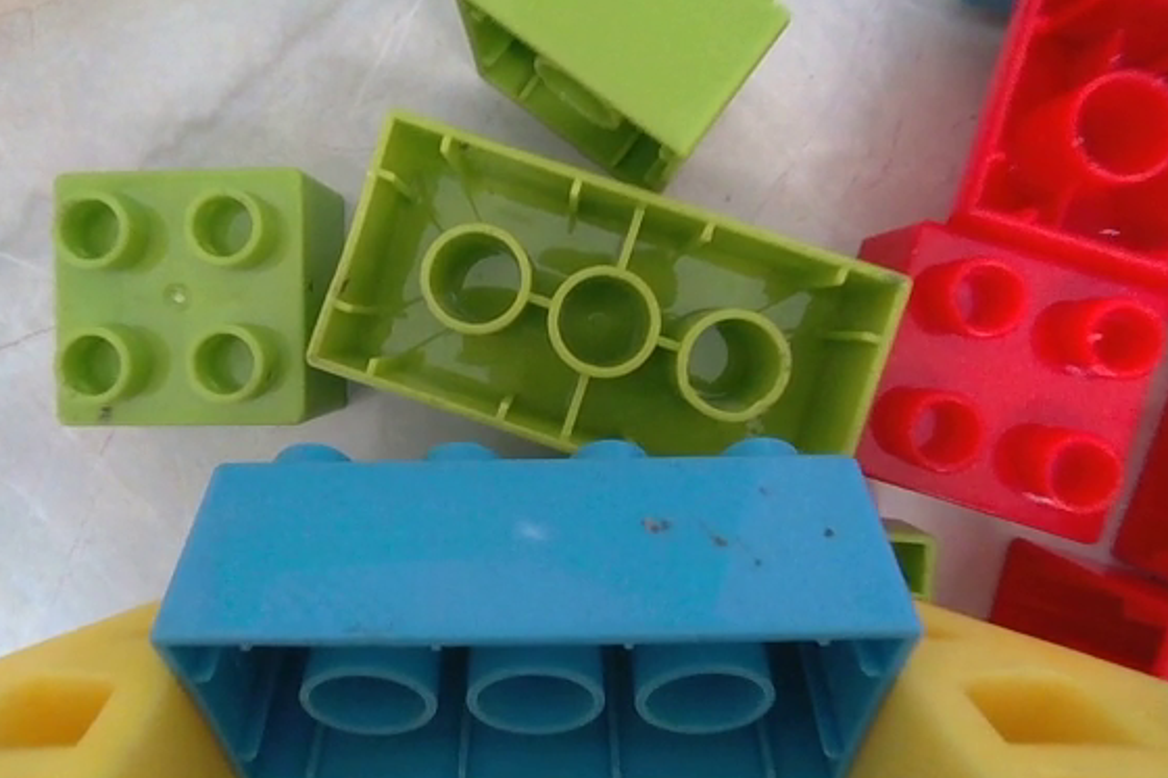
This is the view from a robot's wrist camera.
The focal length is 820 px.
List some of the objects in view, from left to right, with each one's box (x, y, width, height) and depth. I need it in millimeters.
1. green toy brick: [54, 169, 292, 257]; 100 mm
2. green toy brick: [309, 115, 600, 340]; 114 mm
3. red toy brick: [857, 223, 311, 319]; 97 mm
4. green toy brick: [882, 519, 54, 82]; 104 mm

